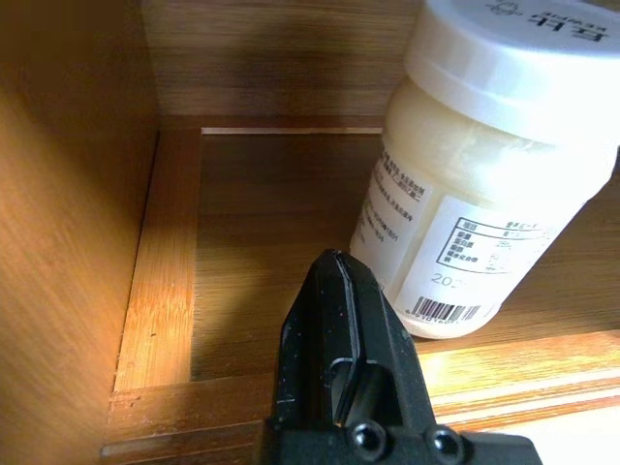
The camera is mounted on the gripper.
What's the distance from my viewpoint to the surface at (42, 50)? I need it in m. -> approx. 0.076 meters
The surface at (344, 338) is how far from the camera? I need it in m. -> approx. 0.071 meters
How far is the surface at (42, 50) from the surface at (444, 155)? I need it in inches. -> approx. 3.6 inches
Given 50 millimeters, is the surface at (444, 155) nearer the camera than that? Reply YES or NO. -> NO
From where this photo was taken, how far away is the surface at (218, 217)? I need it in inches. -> approx. 7.0 inches
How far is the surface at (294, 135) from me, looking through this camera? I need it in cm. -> approx. 24.4 centimeters
